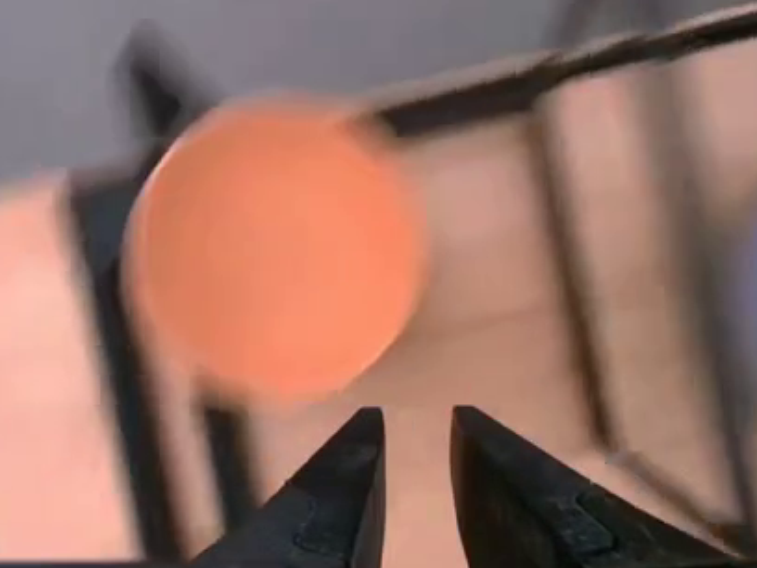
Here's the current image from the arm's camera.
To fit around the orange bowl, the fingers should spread 14.1 centimetres.
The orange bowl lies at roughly 31.2 centimetres from the camera.
